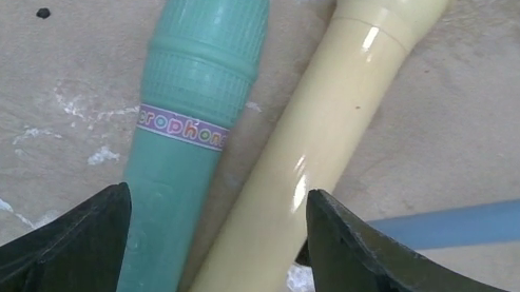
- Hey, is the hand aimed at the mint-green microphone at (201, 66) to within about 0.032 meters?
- Yes.
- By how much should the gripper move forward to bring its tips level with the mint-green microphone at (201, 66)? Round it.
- For the fingertips to be even with the mint-green microphone at (201, 66), the arm must advance 4 centimeters.
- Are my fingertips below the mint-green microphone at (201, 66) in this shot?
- Yes.
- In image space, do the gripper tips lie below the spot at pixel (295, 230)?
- No.
